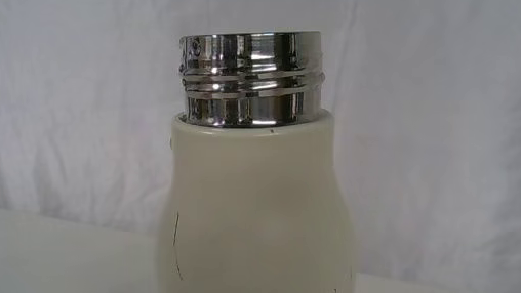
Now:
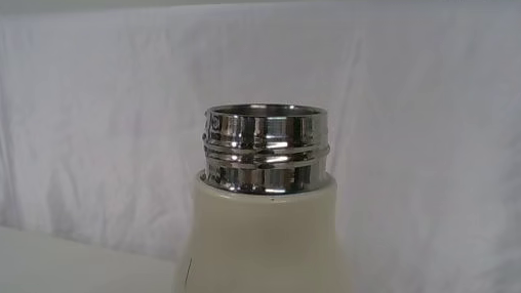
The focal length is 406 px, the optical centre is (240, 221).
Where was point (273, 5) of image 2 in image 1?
out of view
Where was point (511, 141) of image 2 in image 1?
[514, 105]
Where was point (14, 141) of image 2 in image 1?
out of view
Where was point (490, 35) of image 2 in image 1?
out of view
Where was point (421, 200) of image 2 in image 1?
[419, 169]
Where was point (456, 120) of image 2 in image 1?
[458, 83]
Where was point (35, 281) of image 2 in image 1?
[20, 259]
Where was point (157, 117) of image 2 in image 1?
[144, 87]
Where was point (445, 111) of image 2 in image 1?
[446, 74]
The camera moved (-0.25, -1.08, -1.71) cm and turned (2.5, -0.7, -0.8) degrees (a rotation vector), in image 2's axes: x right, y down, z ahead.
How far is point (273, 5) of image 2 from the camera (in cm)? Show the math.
Match in image 1: out of view, so can't triangulate
Depth ≈ 44.4 cm
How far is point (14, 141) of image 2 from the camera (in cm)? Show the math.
Match in image 1: out of view, so can't triangulate
Depth ≈ 63.5 cm
